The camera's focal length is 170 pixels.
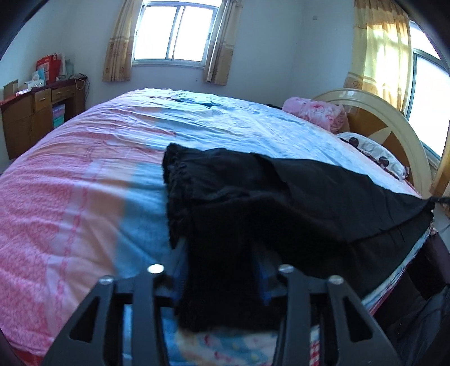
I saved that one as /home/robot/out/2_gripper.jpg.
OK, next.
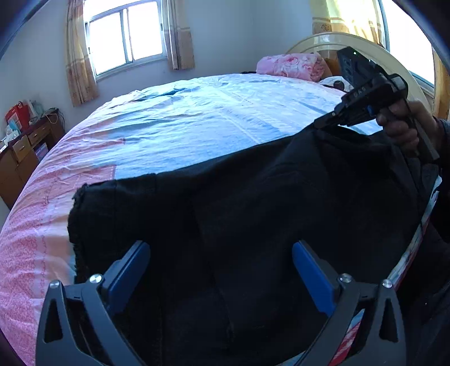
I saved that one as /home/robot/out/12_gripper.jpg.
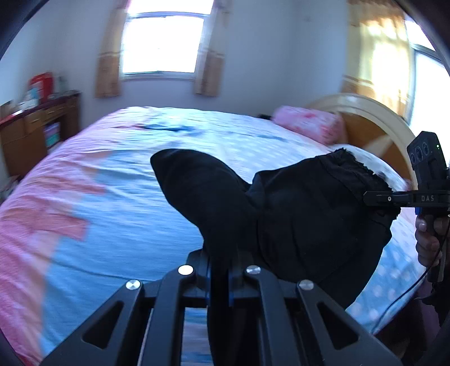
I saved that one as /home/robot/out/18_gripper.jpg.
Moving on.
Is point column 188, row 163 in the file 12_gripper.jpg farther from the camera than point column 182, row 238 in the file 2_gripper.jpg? yep
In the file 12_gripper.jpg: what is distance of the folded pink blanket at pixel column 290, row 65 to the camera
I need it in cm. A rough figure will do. 100 cm
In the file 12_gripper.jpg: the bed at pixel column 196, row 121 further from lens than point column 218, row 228 yep
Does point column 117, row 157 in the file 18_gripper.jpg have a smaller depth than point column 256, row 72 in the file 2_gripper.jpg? yep
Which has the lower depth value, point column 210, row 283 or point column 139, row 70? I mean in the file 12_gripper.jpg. point column 210, row 283
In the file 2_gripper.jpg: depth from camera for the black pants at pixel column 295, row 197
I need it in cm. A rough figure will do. 15 cm
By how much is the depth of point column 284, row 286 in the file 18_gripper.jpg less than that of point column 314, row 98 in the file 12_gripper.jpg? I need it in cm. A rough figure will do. 41 cm
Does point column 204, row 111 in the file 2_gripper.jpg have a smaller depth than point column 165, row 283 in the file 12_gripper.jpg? nope
